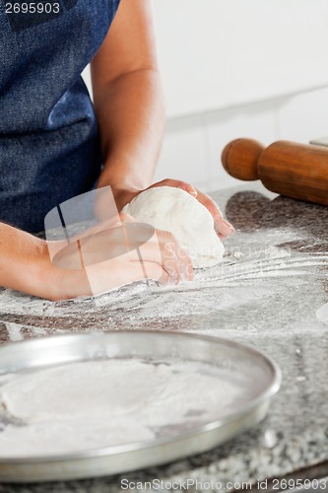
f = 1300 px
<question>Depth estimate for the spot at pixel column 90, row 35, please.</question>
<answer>Approx. 1.811 m.</answer>
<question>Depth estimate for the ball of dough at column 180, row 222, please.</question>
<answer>Approx. 1.646 m.</answer>
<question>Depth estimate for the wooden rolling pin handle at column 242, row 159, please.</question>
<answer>Approx. 1.938 m.</answer>
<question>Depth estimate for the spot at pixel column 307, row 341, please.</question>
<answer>Approx. 1.311 m.</answer>
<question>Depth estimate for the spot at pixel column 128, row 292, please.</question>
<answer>Approx. 1.523 m.</answer>
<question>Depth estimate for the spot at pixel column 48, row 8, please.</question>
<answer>Approx. 1.740 m.</answer>
